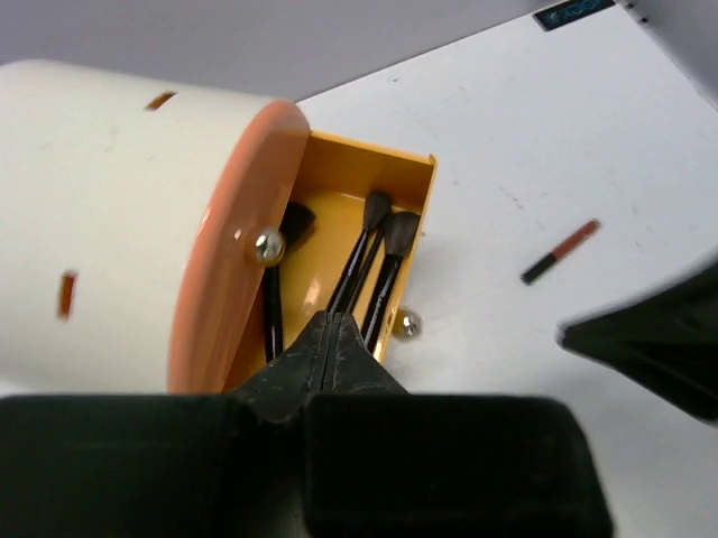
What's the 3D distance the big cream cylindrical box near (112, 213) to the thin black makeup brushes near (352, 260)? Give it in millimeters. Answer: 183
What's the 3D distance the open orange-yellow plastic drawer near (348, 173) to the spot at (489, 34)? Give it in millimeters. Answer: 359
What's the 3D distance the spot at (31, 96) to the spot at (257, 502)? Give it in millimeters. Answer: 277
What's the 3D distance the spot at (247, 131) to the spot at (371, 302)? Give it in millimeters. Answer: 167
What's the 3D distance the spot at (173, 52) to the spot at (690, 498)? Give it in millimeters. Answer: 612
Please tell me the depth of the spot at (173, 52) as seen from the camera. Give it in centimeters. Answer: 40.3
